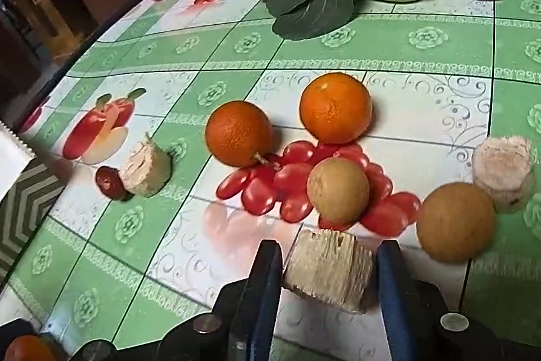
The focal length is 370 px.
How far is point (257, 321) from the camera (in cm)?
8.1
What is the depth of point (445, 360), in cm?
6.9
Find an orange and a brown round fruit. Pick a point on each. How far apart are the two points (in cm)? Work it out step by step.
Orange: pixel (334, 103), depth ≈ 15.7 cm
Brown round fruit: pixel (455, 220), depth ≈ 11.1 cm
Difference across the image ≈ 5.6 cm
Depth difference = 15.7 − 11.1 = 4.6 cm
Straight-line distance = √(difference across the image² + depth difference²) = √(5.6² + 4.6²) = 7.2 cm
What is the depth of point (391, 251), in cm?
11.1
